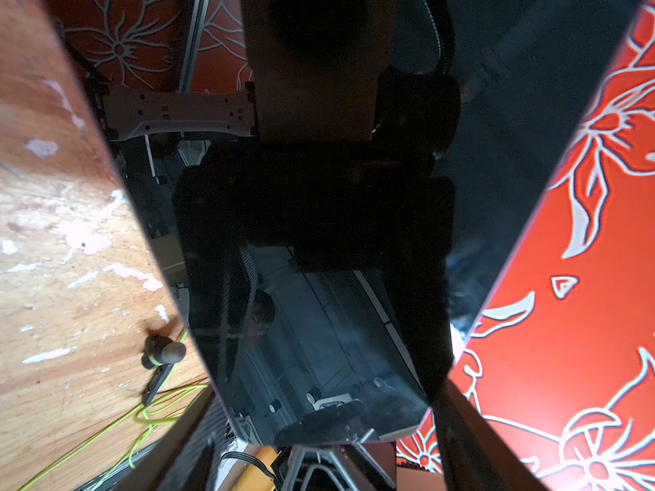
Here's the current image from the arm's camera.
- depth to pixel [369, 468]: 19.1 cm
- depth to pixel [604, 349]: 46.0 cm
- depth to pixel [635, 77]: 43.6 cm
- depth to pixel [97, 195]: 9.8 cm
- depth to pixel [229, 417]: 9.3 cm
- depth to pixel [584, 317]: 47.1 cm
- estimated 3D distance, pixel [584, 317] to pixel [97, 195]: 65.1 cm
